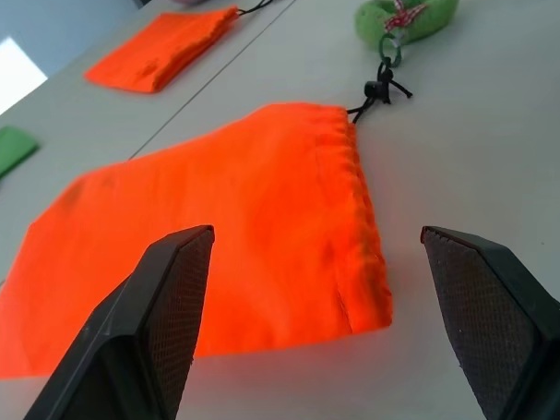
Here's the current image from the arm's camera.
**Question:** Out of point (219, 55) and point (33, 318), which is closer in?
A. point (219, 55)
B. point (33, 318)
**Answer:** B.

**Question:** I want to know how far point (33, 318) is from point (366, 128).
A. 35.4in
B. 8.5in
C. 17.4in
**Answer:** B.

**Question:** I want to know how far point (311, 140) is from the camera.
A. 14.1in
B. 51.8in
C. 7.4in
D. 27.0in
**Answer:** C.

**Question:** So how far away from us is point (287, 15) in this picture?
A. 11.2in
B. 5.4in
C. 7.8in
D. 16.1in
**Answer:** D.

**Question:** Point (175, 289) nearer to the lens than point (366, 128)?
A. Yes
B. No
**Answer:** A.

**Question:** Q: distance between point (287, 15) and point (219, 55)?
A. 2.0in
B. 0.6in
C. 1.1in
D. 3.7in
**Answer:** D.

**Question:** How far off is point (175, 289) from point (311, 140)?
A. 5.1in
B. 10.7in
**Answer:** A.

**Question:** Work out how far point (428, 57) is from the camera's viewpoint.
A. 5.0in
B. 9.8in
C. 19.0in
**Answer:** B.

